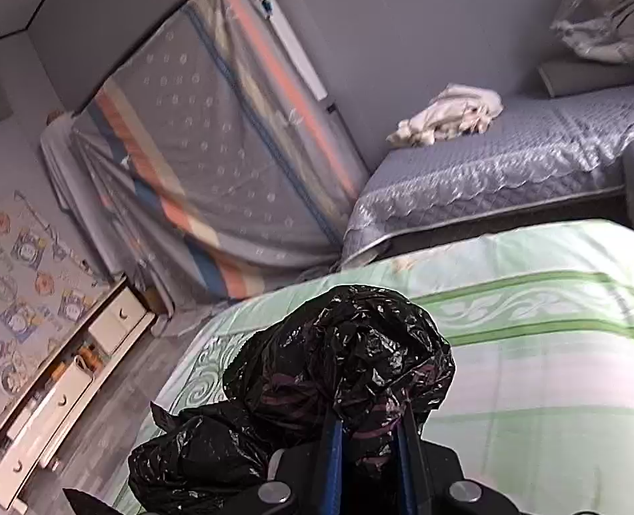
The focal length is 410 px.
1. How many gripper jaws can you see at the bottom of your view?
You can see two gripper jaws.
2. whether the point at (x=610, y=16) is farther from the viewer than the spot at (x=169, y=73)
No.
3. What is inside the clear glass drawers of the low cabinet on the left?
The drawer fronts are whitish, not glass.
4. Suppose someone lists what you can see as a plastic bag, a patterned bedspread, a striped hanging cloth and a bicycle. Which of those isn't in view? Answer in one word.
Bicycle
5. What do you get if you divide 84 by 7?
Dividing 84 by 7 gives 12.
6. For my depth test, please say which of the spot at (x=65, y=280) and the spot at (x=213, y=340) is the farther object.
The spot at (x=65, y=280).
